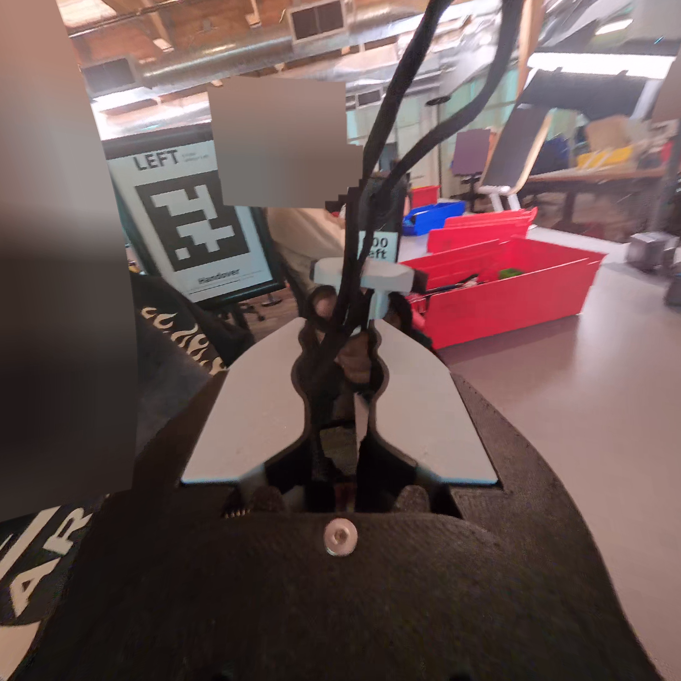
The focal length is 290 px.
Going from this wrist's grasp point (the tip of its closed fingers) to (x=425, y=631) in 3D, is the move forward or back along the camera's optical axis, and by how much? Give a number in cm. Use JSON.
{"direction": "back", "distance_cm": 10.5}

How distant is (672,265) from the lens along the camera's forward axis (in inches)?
17.76

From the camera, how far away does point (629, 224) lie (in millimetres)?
2138

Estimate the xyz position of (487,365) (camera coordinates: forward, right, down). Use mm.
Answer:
(419, 215, 37)

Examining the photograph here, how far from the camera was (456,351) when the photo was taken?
46.2 centimetres

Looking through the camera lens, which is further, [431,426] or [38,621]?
[38,621]

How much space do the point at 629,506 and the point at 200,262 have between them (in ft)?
2.223

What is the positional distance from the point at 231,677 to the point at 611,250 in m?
1.003

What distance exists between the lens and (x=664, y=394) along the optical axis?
1.038 ft

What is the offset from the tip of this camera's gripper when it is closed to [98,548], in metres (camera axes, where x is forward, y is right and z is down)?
(-0.093, -0.043, 0.046)

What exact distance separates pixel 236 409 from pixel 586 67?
982 mm

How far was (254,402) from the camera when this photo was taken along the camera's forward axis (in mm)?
82

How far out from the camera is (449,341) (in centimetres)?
47.0

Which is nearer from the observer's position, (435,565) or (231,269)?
(435,565)

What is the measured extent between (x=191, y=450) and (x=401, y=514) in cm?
5.0

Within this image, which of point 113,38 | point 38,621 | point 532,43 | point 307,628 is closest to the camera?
point 307,628

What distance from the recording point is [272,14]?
3.913m

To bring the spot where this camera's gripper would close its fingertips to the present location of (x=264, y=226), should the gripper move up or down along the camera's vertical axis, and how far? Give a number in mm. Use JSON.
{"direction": "up", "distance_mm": 223}

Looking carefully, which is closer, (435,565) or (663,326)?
(435,565)

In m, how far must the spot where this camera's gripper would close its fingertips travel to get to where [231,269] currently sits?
0.516

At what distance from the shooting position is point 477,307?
437mm

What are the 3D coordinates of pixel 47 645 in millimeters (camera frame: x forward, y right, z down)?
(41, -42, 44)

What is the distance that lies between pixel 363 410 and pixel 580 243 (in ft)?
2.902

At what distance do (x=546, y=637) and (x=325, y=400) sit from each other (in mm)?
366

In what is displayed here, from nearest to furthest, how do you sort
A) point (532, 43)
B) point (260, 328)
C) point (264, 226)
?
1. point (264, 226)
2. point (260, 328)
3. point (532, 43)

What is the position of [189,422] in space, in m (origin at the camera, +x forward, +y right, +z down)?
(0.076, -0.040, 0.022)

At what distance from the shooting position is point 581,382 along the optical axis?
0.355m
